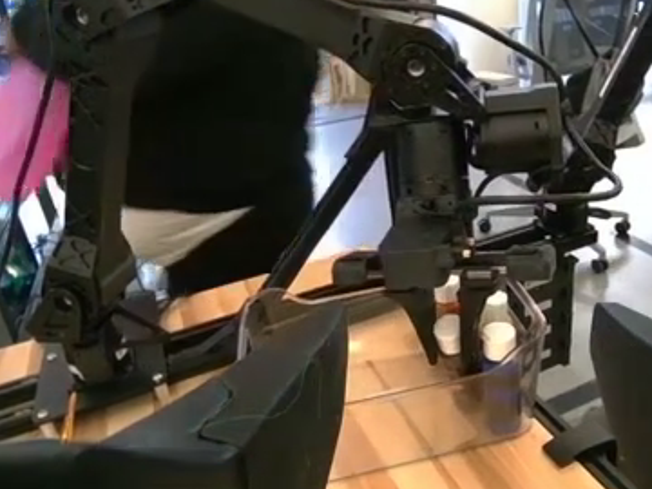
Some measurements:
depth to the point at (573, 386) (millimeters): 1686
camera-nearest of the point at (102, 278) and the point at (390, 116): point at (390, 116)
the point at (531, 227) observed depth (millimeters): 805
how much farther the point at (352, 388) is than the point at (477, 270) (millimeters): 143
